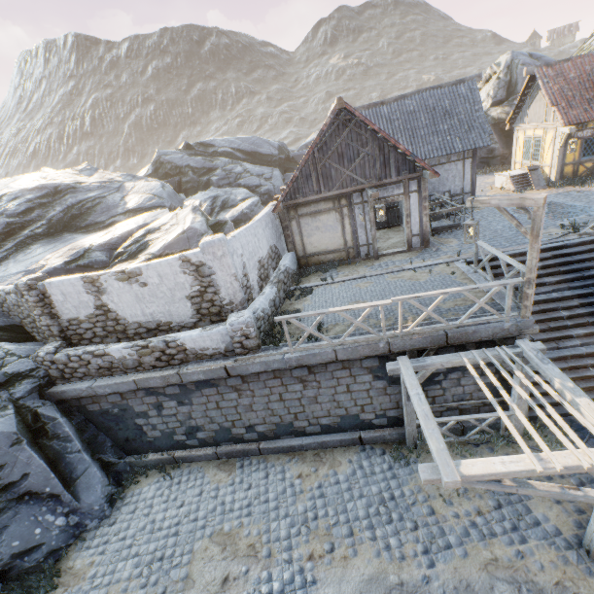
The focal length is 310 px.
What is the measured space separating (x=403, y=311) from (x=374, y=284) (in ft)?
7.29

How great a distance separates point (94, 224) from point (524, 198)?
2041 centimetres

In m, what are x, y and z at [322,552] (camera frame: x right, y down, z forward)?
(0.58, 5.89, 7.08)

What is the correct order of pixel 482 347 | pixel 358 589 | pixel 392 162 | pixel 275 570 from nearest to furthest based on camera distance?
pixel 358 589
pixel 275 570
pixel 482 347
pixel 392 162

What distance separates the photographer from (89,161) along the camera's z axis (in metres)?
80.0

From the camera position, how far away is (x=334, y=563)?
685 cm

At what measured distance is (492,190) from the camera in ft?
62.7

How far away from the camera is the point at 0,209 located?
17247 millimetres

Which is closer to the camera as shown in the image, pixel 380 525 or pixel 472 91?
pixel 380 525

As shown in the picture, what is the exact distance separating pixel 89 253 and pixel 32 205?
7.09 meters

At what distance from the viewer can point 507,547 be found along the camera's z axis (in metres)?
6.46

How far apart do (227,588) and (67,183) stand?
23.1 m

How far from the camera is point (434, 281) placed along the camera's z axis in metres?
10.5

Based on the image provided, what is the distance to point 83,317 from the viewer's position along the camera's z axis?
9836 millimetres

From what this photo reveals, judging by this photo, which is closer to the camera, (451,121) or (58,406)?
(58,406)

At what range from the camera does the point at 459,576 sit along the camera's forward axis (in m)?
6.21

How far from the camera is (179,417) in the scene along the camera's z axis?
32.0 feet

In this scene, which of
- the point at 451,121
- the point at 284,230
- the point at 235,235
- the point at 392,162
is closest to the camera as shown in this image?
the point at 235,235

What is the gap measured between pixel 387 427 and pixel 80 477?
9142mm

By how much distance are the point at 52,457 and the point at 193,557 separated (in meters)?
5.07

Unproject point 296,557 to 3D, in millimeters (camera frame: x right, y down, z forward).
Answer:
(-21, 6024, 7106)

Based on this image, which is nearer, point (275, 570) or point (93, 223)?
point (275, 570)

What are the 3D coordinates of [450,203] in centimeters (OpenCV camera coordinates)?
(729, -442, 1486)
